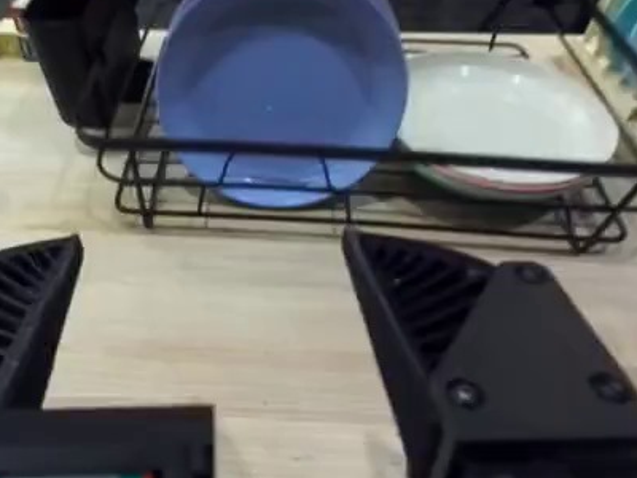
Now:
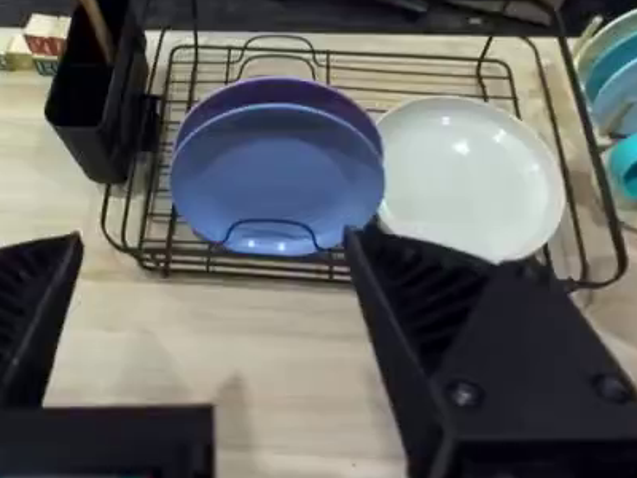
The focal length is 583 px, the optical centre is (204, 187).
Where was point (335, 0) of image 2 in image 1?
hidden
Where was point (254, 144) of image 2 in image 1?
[254, 45]
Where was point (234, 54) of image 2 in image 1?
hidden
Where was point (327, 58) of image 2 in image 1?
hidden
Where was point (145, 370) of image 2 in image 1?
[117, 322]
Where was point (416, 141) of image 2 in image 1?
[436, 92]
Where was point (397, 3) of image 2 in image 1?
hidden
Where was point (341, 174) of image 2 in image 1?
[356, 81]
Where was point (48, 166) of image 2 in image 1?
[22, 131]
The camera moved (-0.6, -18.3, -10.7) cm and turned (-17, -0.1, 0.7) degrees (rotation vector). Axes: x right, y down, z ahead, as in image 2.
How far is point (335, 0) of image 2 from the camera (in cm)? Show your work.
Same point in image 1: hidden, so can't triangulate
Estimated depth ≈ 191.7 cm
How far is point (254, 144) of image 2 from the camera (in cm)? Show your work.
Same point in image 1: (254, 45)
Lens distortion: small
Corrected for the turn = (254, 45) rotated by (17, 0.1, -0.7) degrees = (258, -160)
Parallax in y = -160 − 144 = -304 px
Pixels from centre = -160 − 187 = -347 px
Depth = (focal length × move down − pixels from centre × move ahead) / parallax = (583 × (-18.3) − (-347) × (-10.7)) / (-304) = (-10668.9 − 3712.9) / (-304) = -14381.8 / (-304) = 47.3 cm
